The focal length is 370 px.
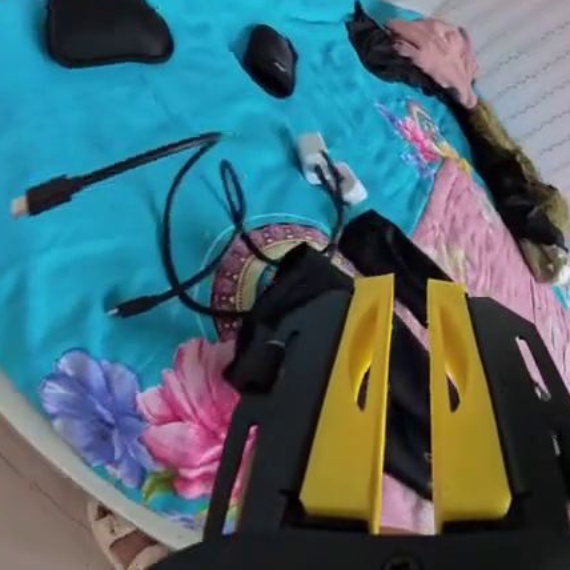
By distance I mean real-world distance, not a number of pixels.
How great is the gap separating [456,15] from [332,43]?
1462 mm

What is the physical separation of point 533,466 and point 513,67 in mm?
2216

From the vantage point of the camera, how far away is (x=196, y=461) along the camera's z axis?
0.880 ft

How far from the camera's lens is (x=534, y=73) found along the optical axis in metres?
1.49

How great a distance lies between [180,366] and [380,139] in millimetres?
538

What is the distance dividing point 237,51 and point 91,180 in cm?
30.1

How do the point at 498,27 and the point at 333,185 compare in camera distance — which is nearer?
the point at 333,185

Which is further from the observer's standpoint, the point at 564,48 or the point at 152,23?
the point at 564,48

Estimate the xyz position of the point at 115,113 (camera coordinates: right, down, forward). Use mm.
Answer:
(-163, -147, 316)

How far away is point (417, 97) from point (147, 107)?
0.83 meters

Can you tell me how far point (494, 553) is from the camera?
0.04 meters

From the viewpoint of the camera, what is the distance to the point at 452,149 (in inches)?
36.32

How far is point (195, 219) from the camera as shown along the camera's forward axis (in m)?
0.34

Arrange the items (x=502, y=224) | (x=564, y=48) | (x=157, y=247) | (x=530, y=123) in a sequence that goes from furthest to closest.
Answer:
(x=530, y=123)
(x=564, y=48)
(x=502, y=224)
(x=157, y=247)

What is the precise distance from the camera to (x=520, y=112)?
1657 millimetres

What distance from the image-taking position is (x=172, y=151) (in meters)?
0.34

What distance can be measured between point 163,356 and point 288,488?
22.9 cm

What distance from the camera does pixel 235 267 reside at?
34.2 centimetres

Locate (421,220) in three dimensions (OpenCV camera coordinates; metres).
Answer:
(0.225, -0.111, 0.596)

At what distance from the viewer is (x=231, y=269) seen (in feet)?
1.11

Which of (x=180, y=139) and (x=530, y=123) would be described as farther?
(x=530, y=123)

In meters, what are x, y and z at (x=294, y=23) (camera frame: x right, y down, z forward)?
(-0.016, -0.478, 0.609)

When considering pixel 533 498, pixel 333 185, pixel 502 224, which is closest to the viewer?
pixel 533 498
